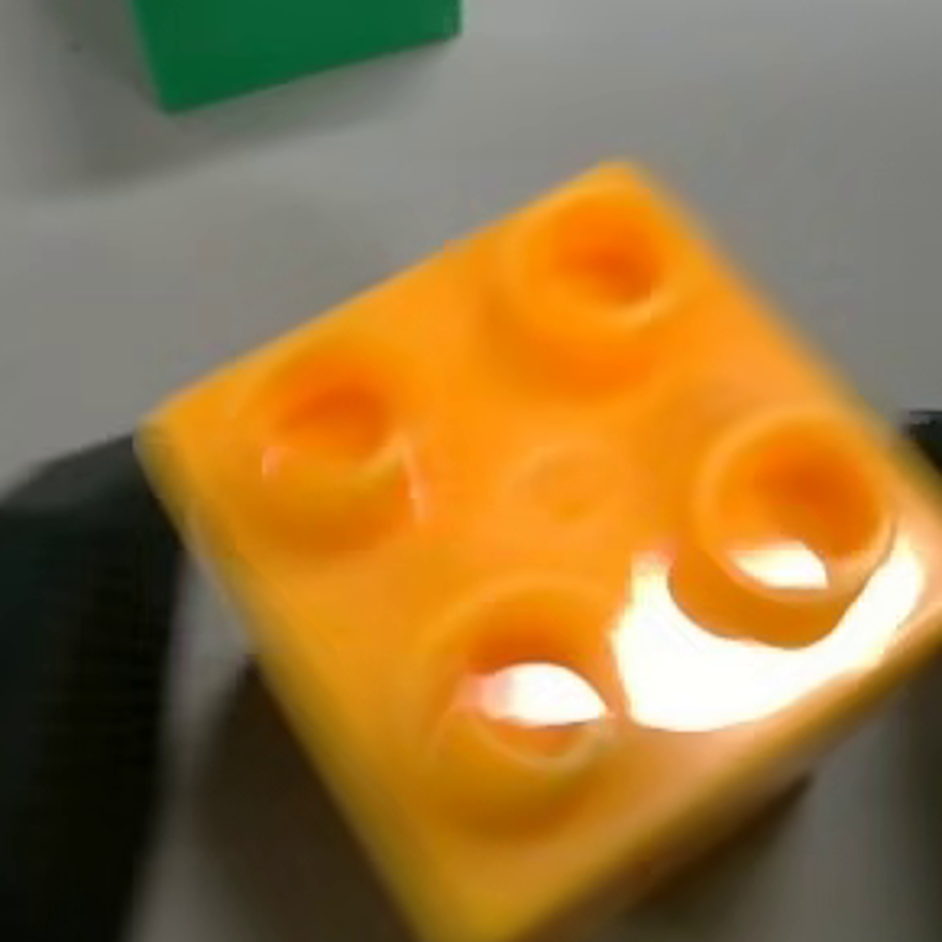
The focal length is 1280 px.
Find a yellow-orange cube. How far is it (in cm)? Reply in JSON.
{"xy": [568, 555], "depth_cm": 7.0}
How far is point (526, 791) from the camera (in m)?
0.063
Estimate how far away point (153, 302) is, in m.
0.111
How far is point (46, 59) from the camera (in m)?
0.126
